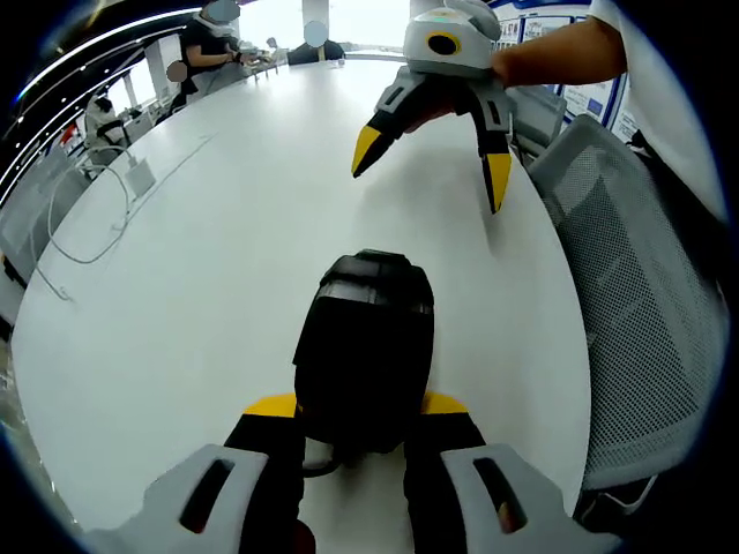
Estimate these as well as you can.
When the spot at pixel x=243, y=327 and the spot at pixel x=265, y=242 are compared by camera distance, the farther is the spot at pixel x=265, y=242.
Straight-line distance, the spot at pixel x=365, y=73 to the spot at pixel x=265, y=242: 101.1 centimeters.
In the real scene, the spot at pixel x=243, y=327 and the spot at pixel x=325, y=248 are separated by 9.3 centimeters, point to point.
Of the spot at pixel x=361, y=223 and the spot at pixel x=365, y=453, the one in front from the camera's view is the spot at pixel x=365, y=453.
